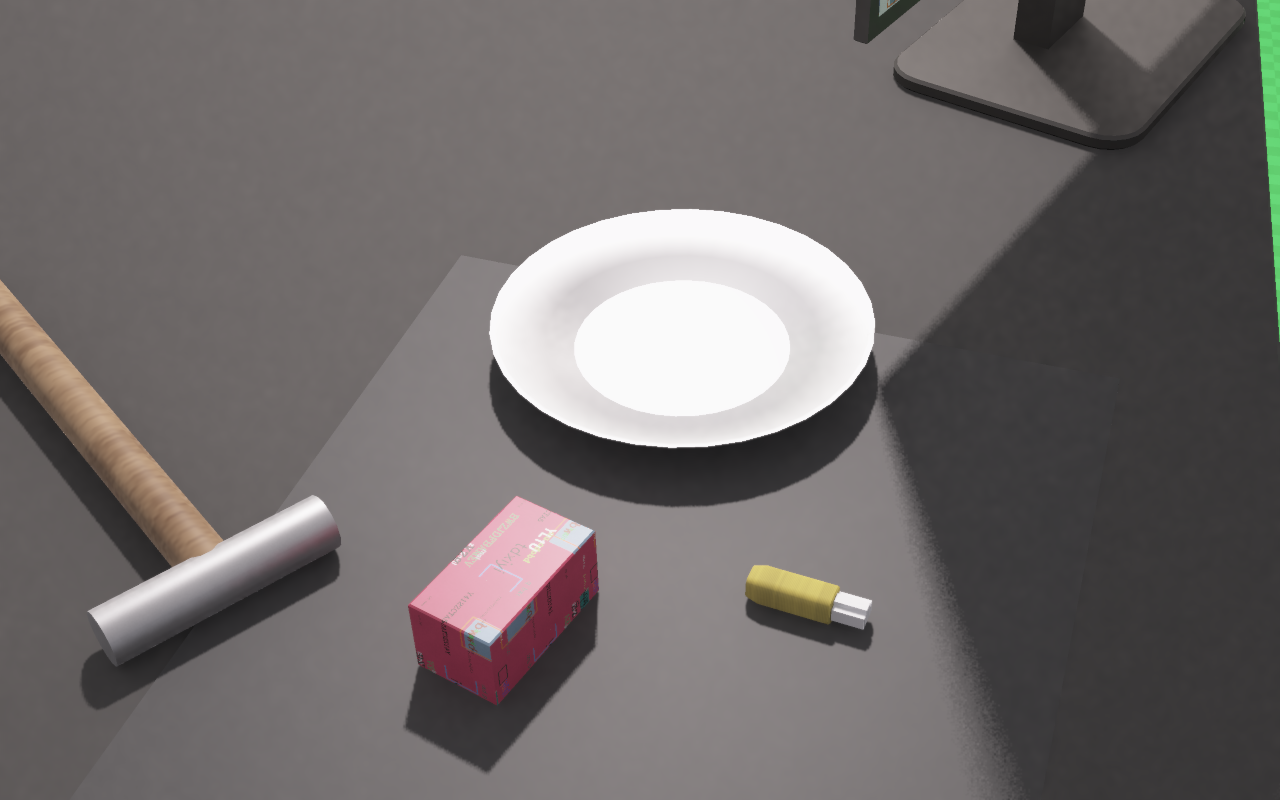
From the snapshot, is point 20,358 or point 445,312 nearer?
point 20,358

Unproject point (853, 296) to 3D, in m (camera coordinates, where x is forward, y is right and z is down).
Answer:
(0.851, 0.112, -0.054)

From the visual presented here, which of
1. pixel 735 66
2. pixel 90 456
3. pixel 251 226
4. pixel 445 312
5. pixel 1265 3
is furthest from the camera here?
pixel 1265 3

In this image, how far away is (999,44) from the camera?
107.1cm

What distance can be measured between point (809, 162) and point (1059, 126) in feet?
0.512

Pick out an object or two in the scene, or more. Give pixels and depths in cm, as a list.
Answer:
- plug (806, 597): 70.1 cm
- box (505, 599): 67.1 cm

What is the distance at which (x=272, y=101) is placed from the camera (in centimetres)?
105.8

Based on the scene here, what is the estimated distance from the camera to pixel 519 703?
679 millimetres

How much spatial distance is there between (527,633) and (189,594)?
0.490 ft

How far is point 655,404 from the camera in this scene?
32.07 inches

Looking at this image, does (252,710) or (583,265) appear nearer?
(252,710)

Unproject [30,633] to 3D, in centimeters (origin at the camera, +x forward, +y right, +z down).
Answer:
(71.5, -26.9, 10.3)

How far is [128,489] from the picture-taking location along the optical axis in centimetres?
75.0

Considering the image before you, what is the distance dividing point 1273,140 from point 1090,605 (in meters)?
1.607

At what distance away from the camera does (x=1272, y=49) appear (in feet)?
7.566

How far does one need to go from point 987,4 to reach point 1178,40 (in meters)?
0.129

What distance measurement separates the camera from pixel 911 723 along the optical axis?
26.21 inches

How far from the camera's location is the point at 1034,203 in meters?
0.948
